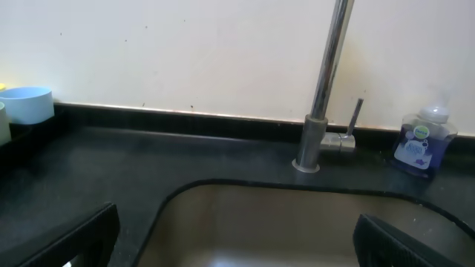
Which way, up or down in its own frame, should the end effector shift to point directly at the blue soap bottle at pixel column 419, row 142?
down
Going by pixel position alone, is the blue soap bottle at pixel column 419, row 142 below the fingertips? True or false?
false
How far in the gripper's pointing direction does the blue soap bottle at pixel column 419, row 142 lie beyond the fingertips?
0.28 metres
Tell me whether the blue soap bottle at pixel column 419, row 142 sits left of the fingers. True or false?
false
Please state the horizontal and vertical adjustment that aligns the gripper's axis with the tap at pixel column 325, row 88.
0.13 metres to the right, 0.03 metres down
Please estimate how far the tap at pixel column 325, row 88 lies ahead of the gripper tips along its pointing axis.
0.28 metres
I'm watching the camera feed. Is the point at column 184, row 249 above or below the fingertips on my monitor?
below
